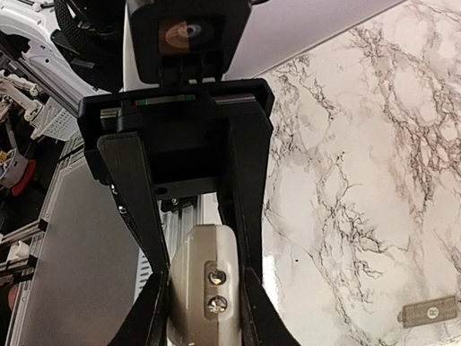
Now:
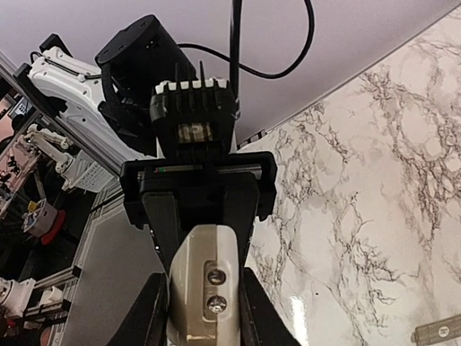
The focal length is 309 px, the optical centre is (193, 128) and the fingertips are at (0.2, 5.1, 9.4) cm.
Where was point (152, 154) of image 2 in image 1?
[114, 89]
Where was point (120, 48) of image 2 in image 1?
out of view
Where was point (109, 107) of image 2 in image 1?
[63, 34]
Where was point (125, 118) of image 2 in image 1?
[81, 46]
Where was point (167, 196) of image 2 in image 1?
[130, 138]
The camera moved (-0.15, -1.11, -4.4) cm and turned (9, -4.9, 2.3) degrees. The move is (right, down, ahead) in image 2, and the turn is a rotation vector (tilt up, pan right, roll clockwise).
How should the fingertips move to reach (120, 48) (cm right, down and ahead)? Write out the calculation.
In image 1: out of view, so can't triangulate
Depth ≈ 21.9 cm
Right of the camera ≈ -5.4 cm
Down from the camera ≈ -5.9 cm
From the fingertips = (right, down, depth) − fingertips = (-5.4, -5.9, 21.9) − (0.2, 5.1, 9.4) = (-5.6, -11.0, 12.5) cm
Between the fingers? no
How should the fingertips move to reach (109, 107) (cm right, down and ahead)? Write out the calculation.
In image 1: (63, 34)
Lens distortion: too large to triangulate
Depth ≈ 30.6 cm
Right of the camera ≈ -8.5 cm
Down from the camera ≈ -2.1 cm
From the fingertips = (right, down, depth) − fingertips = (-8.5, -2.1, 30.6) − (0.2, 5.1, 9.4) = (-8.7, -7.2, 21.2) cm
Between the fingers? no
